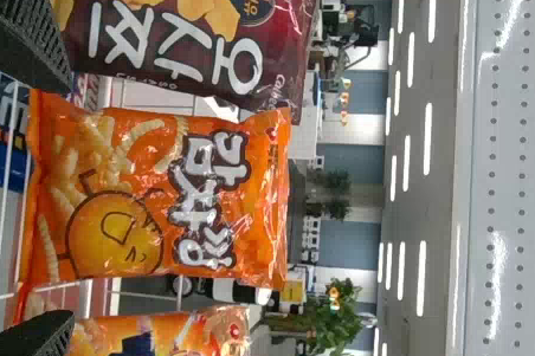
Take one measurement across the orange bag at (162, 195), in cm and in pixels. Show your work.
True size ~ 22.1 cm
Edge pixels: (30, 189), (287, 202)
Apparent size = sqrt((287 - 30)**2 + (202 - 189)**2) = 257 px
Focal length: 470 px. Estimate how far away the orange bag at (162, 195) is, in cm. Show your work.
Distance from the camera = focal length * true size / apparent size = 470 * 22.1 / 257 = 40.4 cm
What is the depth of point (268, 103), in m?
0.444
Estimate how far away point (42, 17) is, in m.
0.133
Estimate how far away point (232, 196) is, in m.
0.398
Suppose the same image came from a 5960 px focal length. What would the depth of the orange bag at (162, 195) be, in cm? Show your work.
Distance from the camera = focal length * true size / apparent size = 5960 * 22.1 / 257 = 512.5 cm
